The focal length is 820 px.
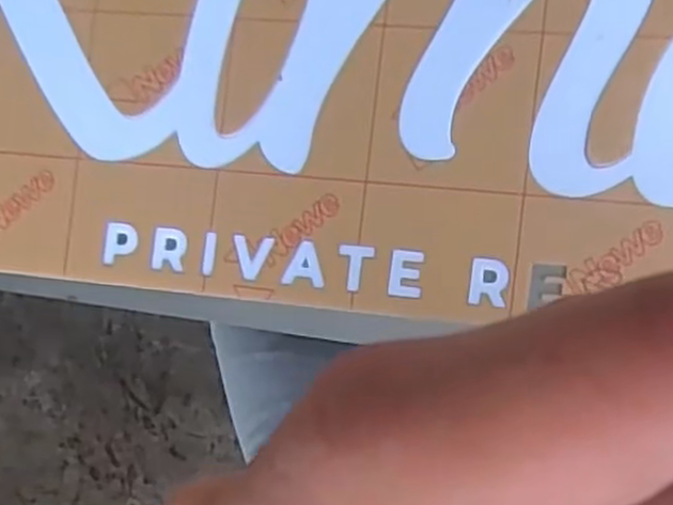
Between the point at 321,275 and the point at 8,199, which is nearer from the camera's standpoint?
the point at 321,275

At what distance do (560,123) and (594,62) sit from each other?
0.041 meters

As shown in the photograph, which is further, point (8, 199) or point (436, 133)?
point (8, 199)

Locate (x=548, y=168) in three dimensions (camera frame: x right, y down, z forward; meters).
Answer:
(0.130, -0.050, 0.503)

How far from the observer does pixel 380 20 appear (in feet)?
1.780

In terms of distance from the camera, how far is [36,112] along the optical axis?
594 millimetres

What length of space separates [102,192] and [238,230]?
0.334ft

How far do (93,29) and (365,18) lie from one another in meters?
0.188

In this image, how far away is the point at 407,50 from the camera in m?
0.534

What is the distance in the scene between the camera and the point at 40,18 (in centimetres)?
60.3

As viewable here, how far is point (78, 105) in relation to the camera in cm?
58.7

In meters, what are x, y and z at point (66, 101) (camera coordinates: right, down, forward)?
(-0.180, -0.098, 0.589)

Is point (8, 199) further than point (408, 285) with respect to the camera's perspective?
Yes

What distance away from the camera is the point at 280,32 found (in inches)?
22.01

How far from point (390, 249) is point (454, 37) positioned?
13.7cm

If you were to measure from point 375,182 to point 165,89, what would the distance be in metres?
0.157

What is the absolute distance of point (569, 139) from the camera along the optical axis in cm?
50.1

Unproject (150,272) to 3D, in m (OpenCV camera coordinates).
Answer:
(-0.122, 0.016, 0.560)

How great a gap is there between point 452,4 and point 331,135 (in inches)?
4.31

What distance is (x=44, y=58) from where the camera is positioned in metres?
0.599

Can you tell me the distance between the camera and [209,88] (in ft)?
1.856
